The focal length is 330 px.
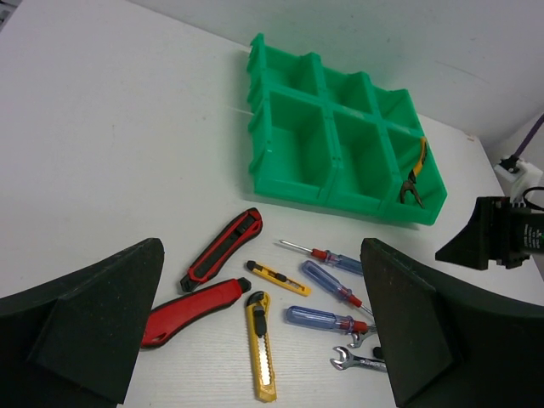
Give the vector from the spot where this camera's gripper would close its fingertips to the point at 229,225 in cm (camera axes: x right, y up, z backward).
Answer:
(-5.5, -0.8, -30.6)

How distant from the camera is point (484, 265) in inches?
17.90

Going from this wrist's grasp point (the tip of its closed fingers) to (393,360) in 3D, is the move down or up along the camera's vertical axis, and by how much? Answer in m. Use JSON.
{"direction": "down", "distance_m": 0.035}

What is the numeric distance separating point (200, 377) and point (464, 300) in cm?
35.3

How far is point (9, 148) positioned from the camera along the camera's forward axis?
39.8 centimetres

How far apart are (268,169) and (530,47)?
2.308ft

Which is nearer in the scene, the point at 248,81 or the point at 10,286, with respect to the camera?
the point at 10,286

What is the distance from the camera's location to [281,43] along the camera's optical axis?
2.318 ft

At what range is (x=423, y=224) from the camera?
2.147 ft

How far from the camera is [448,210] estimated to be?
0.72 m

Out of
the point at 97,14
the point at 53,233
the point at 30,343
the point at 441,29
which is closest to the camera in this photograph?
the point at 30,343

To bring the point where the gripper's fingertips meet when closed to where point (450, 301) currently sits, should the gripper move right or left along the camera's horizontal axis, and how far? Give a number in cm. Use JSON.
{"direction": "right", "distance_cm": 4.7}

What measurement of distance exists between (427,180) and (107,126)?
562 mm

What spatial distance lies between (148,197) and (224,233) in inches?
4.43

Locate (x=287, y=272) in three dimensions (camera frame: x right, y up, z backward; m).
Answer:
(0.019, -0.092, -0.473)

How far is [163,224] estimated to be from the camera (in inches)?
17.01

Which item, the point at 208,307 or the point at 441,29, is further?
the point at 441,29

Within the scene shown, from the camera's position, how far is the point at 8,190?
1.228 feet

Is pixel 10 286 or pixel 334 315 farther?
pixel 334 315

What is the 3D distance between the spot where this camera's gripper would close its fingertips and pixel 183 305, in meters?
0.26

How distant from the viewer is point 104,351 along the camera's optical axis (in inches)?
3.90

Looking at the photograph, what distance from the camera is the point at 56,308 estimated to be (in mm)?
77

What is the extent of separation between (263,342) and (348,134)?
0.42m

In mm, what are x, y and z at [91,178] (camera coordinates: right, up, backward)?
(-234, 37, -421)

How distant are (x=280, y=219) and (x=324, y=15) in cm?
43.7

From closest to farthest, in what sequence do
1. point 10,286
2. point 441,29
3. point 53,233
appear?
point 10,286
point 53,233
point 441,29

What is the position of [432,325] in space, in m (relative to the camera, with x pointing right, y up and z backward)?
(0.040, -0.030, -0.084)
